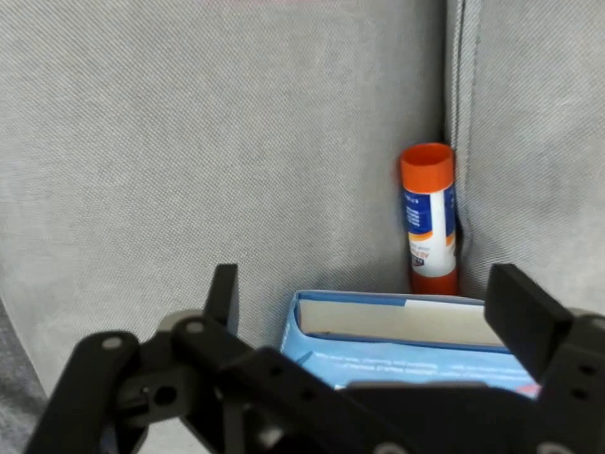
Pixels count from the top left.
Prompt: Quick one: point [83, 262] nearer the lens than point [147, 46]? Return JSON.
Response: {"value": false}

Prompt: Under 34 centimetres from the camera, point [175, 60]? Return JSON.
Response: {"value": true}

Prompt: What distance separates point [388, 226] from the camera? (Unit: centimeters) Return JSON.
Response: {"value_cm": 27.0}

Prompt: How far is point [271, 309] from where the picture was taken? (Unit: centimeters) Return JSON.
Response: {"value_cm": 24.8}

